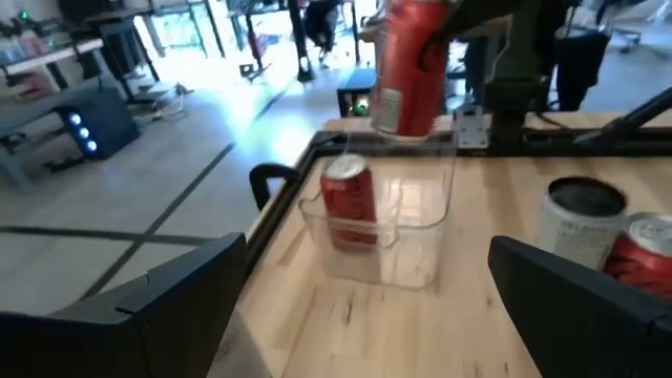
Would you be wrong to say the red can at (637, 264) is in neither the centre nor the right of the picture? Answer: Yes
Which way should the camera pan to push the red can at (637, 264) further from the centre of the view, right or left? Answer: Left
